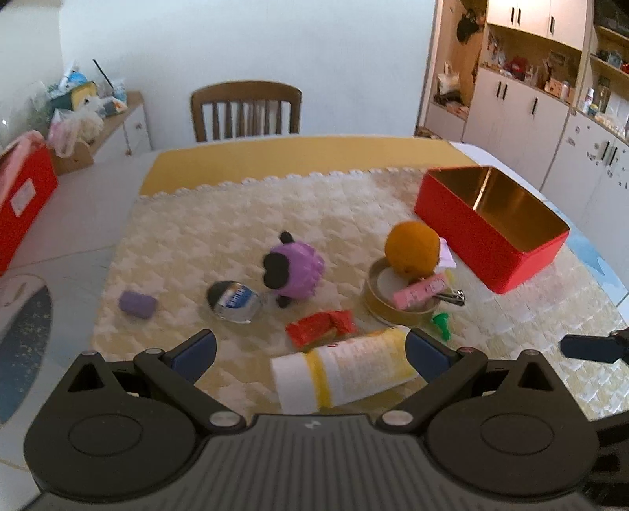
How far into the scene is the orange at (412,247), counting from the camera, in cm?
around 24.6 cm
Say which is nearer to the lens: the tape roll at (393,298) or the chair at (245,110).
the tape roll
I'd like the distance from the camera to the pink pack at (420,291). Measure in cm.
around 23.9 cm
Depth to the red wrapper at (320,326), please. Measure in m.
around 0.237 m
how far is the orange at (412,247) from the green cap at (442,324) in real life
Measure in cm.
around 7.9 cm
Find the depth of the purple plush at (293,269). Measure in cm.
around 25.0 cm
